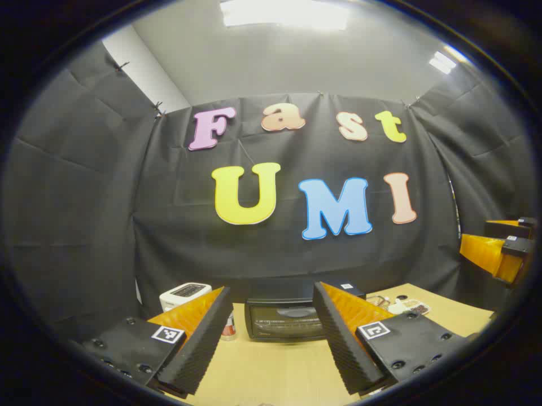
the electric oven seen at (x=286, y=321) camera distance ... 433 millimetres
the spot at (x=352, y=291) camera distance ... 437 millimetres
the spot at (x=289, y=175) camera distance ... 910 millimetres
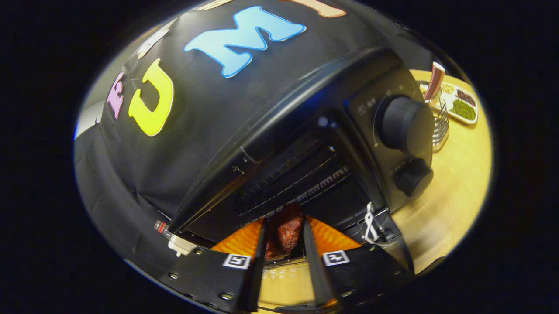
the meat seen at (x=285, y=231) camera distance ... 117 millimetres
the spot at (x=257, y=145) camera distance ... 66 millimetres
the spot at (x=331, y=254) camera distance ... 63 millimetres
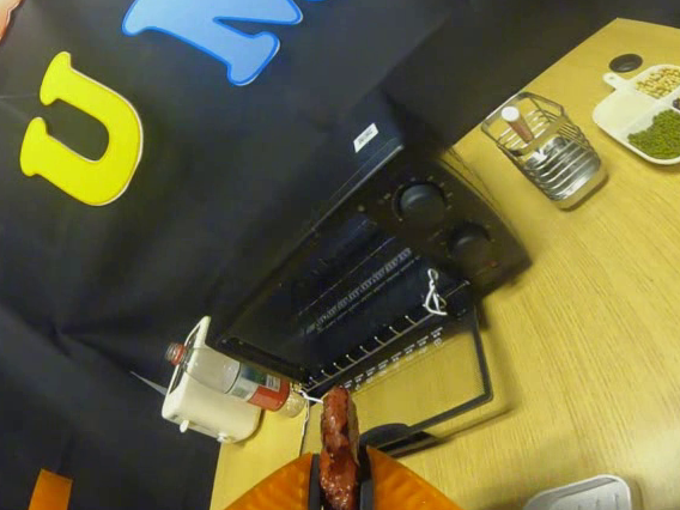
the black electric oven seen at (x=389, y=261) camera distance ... 485 millimetres
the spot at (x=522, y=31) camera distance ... 464 millimetres
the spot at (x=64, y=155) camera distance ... 611 millimetres
